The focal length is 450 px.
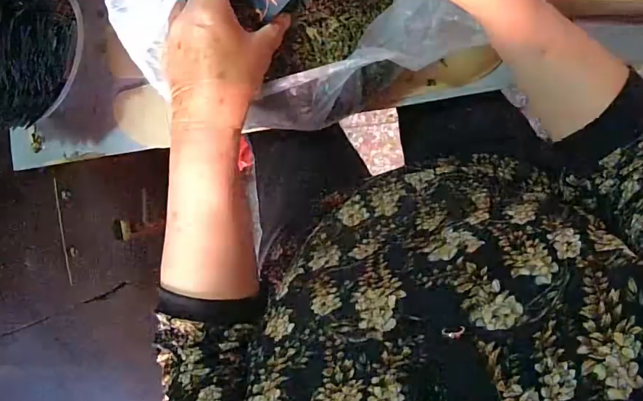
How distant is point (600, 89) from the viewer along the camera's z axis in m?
0.24

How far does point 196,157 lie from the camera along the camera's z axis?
290 mm

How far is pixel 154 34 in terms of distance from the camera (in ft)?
1.00

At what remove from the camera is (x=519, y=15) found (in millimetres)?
243

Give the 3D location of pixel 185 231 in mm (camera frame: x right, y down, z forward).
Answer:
(-95, 24, 305)

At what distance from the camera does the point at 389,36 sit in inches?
14.03

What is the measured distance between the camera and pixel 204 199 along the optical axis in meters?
0.30

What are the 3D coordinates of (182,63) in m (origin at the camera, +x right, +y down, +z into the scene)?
(-0.097, -0.093, 0.288)

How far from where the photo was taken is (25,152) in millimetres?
506

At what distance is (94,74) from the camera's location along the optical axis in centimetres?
48.2

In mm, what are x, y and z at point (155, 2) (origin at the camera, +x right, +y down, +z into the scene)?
(-126, -144, 291)

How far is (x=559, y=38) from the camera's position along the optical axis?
0.24m
